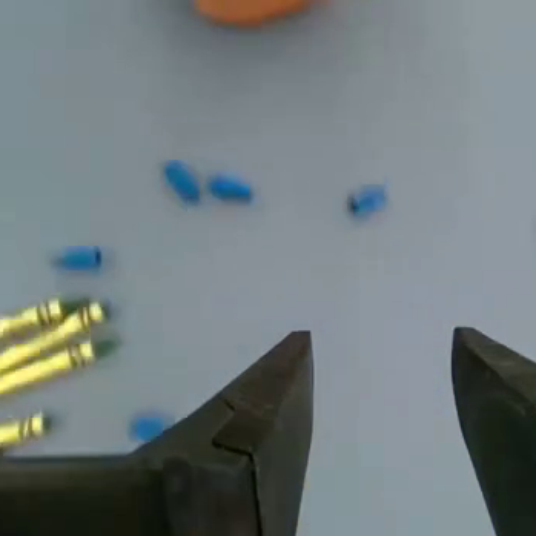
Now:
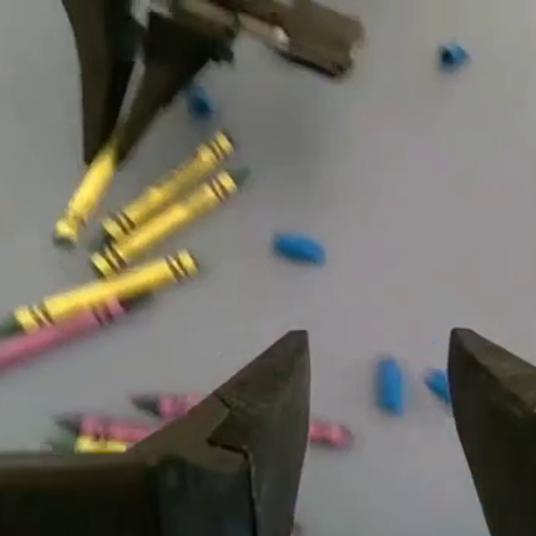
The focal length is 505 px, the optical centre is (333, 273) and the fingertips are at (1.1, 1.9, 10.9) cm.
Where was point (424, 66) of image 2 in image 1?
[331, 210]
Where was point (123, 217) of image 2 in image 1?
out of view
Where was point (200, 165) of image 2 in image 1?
[64, 328]
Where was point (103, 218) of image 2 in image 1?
out of view
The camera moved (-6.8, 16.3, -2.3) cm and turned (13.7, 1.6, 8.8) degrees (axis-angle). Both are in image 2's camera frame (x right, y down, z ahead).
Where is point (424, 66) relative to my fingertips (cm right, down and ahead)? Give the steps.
In image 1: (331, 210)
Lens distortion: small
Corrected for the turn = (331, 210) rotated by (-13.7, -1.6, -8.8) degrees = (317, 333)
Shift in y = 333 − 66 = 267 px
Pixels from centre = 333 − 273 = 60 px
Depth = (focal length × move down − pixels from centre × move ahead) / shift = (505 × 16.3 − 60 × (-2.3)) / 267 = (8231.5 − (-138)) / 267 = 8369.5 / 267 = 31.3 cm
Right of the camera = (x − centre x) × depth / focal length = (424 − 333) × 31.3 / 505 = 5.6 cm
Down from the camera = (y − centre y) × depth / focal length = (66 − 273) × 31.3 / 505 = -12.8 cm
Offset = (right, down, depth) − fingertips = (5.6, -12.8, 31.3) − (1.1, 1.9, 10.9) = (4.5, -14.7, 20.4) cm
Between the fingers? no
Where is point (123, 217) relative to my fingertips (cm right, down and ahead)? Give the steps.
In image 1: out of view, so can't triangulate
Depth ≈ 24.2 cm
Right of the camera = (x − centre x) × depth / focal length = (123 − 333) × 24.2 / 505 = -10.1 cm
Down from the camera = (y − centre y) × depth / focal length = (217 − 273) × 24.2 / 505 = -2.7 cm
Offset = (right, down, depth) − fingertips = (-10.1, -2.7, 24.2) − (1.1, 1.9, 10.9) = (-11.2, -4.6, 13.3) cm
Between the fingers? no
